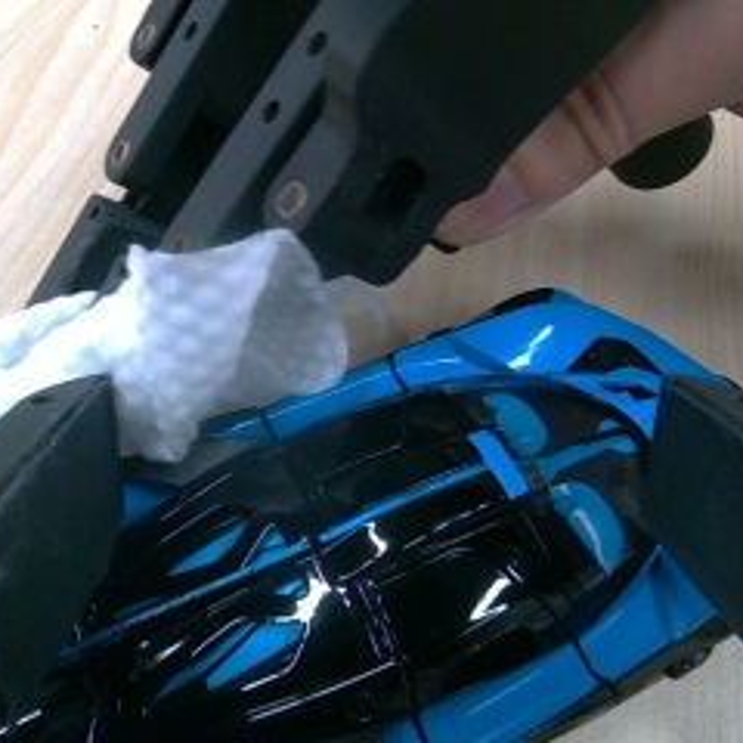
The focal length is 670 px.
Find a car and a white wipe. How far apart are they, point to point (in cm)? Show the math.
Car: at (394, 580), depth ≈ 8.6 cm
White wipe: at (215, 332), depth ≈ 8.9 cm
Difference across the image ≈ 4.0 cm
Depth difference = 8.9 − 8.6 = 0.3 cm
Distance = √(difference across the image² + depth difference²) = √(4.0² + 0.3²) = 4.0 cm
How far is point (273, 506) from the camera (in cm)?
9.3
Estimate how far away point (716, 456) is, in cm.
7.5
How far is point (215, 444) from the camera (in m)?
0.104
